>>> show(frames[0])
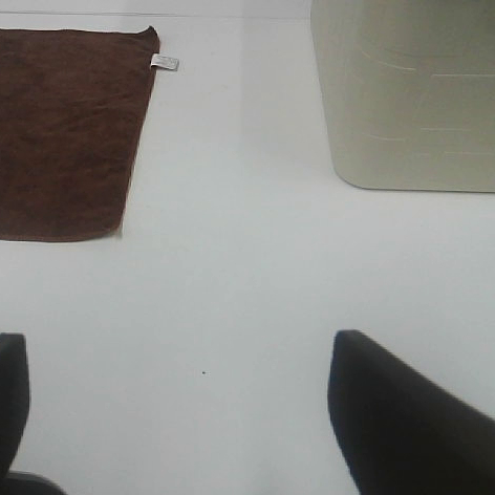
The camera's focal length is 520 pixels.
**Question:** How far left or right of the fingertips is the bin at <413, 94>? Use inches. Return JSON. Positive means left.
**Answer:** {"left_in": -7.0}

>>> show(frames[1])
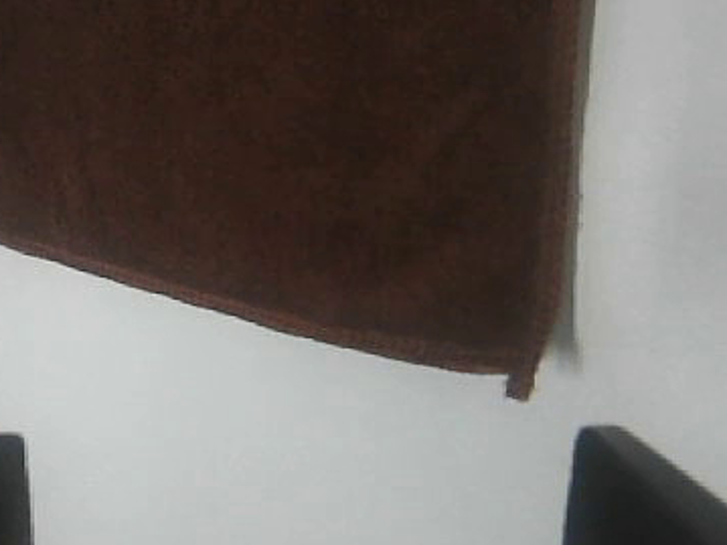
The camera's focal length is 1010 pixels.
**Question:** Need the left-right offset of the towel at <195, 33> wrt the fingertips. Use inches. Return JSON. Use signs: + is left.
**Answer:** {"left_in": 0.8}

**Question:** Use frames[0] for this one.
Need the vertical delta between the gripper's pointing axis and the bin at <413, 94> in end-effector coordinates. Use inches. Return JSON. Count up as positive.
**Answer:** {"up_in": 1.2}

